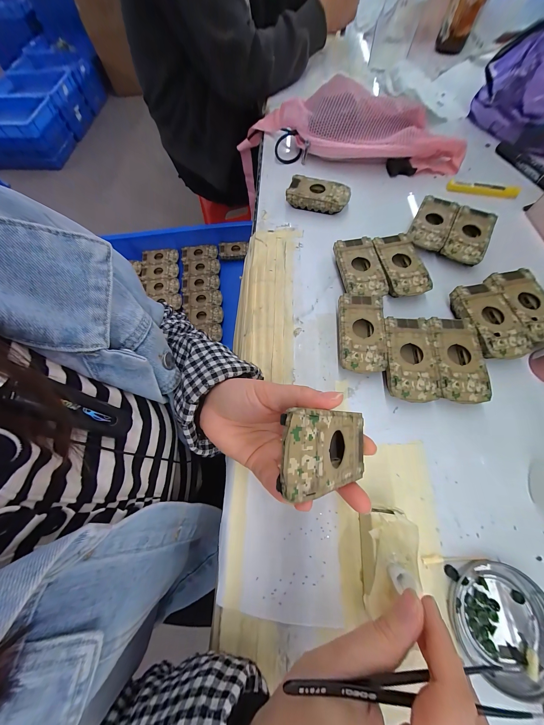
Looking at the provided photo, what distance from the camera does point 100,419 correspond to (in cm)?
15.5

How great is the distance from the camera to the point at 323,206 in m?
0.367

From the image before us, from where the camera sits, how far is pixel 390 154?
1.254 feet

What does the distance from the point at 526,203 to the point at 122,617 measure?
69.1 cm

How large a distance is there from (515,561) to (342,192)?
482mm

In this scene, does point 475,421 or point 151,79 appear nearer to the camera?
point 475,421

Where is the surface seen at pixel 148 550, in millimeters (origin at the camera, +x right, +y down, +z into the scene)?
(-99, 151, 186)

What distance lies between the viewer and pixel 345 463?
16.2 cm

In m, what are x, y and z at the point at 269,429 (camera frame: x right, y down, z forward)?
(-0.003, 0.058, 0.201)

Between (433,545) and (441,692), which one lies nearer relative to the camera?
(441,692)

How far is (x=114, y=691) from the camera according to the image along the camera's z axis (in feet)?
0.598

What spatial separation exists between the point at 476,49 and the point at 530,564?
978 mm

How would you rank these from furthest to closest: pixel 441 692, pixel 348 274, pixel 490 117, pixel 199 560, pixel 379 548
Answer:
pixel 490 117, pixel 199 560, pixel 348 274, pixel 379 548, pixel 441 692

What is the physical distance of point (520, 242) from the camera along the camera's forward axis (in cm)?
38.1

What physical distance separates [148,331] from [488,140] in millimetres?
685

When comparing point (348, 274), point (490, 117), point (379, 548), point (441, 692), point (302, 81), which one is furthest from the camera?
point (302, 81)

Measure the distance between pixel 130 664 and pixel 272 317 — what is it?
36.2 cm

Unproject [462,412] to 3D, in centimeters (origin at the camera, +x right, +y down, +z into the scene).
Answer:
(20.6, 5.4, 25.0)

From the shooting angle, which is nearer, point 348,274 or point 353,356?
point 353,356

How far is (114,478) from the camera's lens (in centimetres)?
16.4

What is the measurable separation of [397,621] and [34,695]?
192 mm

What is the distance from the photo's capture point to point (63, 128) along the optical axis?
1763 mm

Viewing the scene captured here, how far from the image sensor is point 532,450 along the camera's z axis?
0.786 feet
